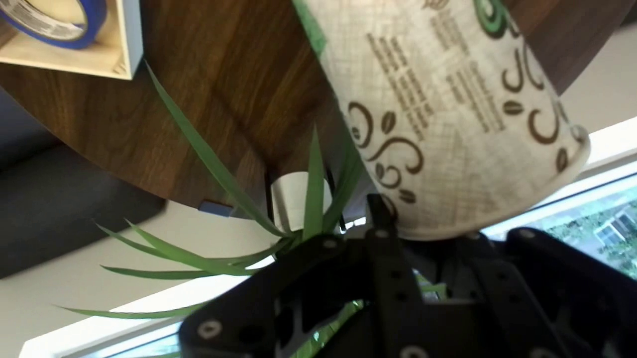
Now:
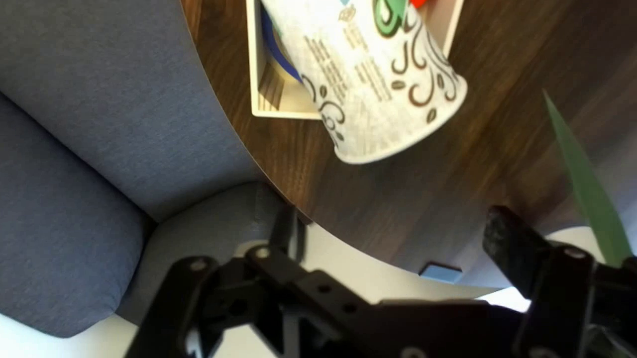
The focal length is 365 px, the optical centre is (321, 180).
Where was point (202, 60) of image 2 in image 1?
out of view
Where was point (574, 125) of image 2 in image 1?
[282, 94]
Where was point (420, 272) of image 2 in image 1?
[198, 207]
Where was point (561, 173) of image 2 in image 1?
[285, 131]
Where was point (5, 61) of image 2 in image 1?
out of view
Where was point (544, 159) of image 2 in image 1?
[269, 119]
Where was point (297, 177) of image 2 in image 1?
[60, 118]
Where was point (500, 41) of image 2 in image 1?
[205, 22]
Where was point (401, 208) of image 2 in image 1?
[165, 151]
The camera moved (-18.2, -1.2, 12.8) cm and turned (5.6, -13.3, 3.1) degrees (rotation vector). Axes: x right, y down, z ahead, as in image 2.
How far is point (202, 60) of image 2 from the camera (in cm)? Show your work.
Match in image 1: out of view, so can't triangulate
Depth by eye ≈ 30.2 cm
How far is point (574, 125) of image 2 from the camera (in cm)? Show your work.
Match in image 1: (282, 94)
Lens distortion: small
With the camera's turn undone = (282, 94) rotated by (-5.6, 13.3, -3.1) degrees = (364, 131)
Disparity in x = 364 − 574 = -210 px
Pixels from centre = 364 − 321 = 43 px
Depth = (focal length × move right − pixels from centre × move ahead) ÷ disparity = (365 × (-18.2) − 43 × 12.8) ÷ (-210) = (-6643 − 550.4) ÷ (-210) = -7193.4 ÷ (-210) = 34.3 cm
